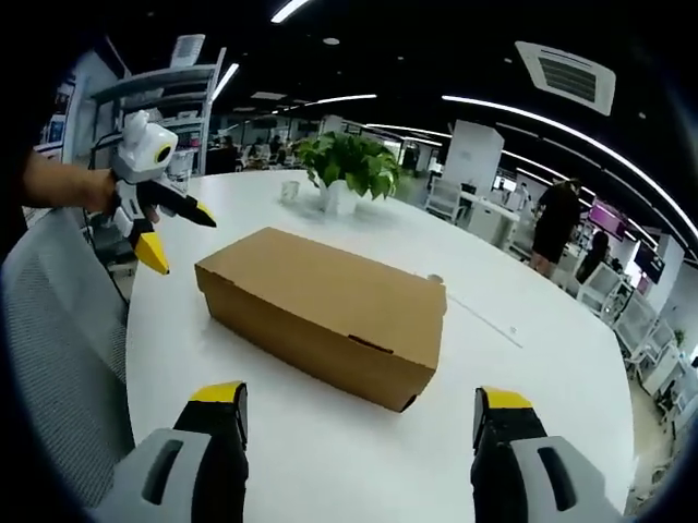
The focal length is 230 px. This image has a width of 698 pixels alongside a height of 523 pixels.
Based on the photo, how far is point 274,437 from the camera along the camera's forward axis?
6.87 inches

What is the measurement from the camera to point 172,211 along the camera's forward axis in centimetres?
24.0

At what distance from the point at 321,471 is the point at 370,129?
22.512 feet

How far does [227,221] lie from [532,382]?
821mm

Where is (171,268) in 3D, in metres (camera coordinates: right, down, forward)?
(-0.378, -0.025, 0.353)

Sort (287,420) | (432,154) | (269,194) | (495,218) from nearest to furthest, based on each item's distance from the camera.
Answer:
1. (287,420)
2. (269,194)
3. (495,218)
4. (432,154)

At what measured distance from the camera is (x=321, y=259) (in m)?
0.298

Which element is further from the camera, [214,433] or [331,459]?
[331,459]

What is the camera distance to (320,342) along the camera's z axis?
8.28 inches

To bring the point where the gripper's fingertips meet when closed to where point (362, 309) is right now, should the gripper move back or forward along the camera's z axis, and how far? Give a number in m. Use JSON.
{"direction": "forward", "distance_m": 0.098}

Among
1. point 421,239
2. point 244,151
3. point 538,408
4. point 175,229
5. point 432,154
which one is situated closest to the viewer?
point 538,408

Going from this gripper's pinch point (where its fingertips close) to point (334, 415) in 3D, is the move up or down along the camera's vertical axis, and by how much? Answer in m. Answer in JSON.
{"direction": "down", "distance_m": 0.086}

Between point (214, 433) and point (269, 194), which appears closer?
point (214, 433)

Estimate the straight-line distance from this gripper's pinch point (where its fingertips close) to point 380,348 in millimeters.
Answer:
60

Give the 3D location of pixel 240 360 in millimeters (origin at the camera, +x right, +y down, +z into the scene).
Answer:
(-144, 96, 242)

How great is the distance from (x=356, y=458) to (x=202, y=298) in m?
0.320

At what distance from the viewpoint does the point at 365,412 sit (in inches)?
8.70

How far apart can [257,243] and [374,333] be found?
0.705 feet

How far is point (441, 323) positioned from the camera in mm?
230

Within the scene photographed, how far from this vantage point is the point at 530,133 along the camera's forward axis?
3126 mm

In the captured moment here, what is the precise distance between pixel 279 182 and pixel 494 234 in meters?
2.673

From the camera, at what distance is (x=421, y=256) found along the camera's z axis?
0.611 metres

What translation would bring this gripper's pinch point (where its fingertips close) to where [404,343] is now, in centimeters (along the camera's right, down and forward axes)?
(2.8, 0.0, 6.8)

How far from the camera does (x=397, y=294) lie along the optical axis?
261mm

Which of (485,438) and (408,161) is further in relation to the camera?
(408,161)

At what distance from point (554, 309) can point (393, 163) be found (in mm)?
704

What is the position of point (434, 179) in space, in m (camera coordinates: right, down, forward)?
(1.102, -1.482, 3.011)
